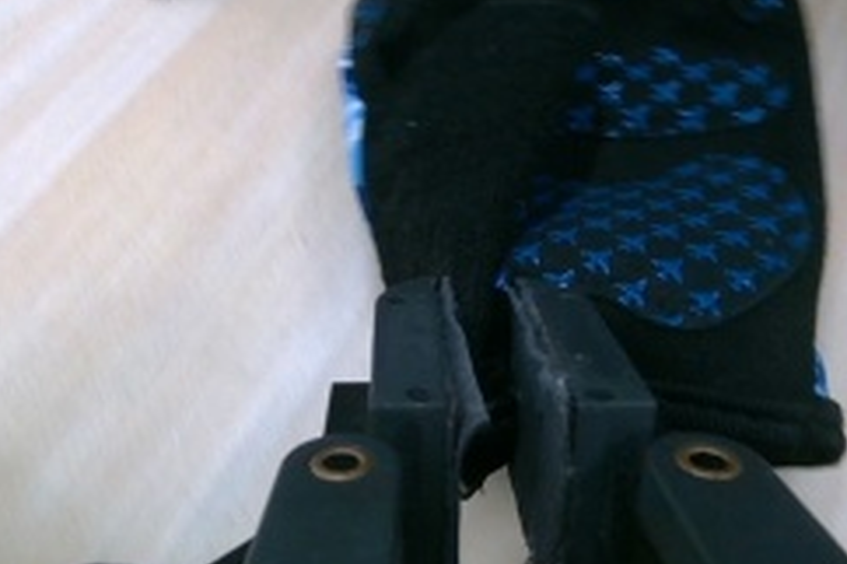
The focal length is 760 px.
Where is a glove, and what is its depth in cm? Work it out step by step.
Position in the image: (579, 78)
Opposite edges: (358, 188), (818, 154)
Apparent size = √((818 - 358)² + (188 - 154)²) = 461 px
True size ≈ 6.9 cm
Depth = focal length · true size / apparent size = 760 · 6.9 / 461 = 11.4 cm
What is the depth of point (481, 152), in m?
0.111
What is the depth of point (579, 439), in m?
0.072
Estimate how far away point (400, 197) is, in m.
0.116
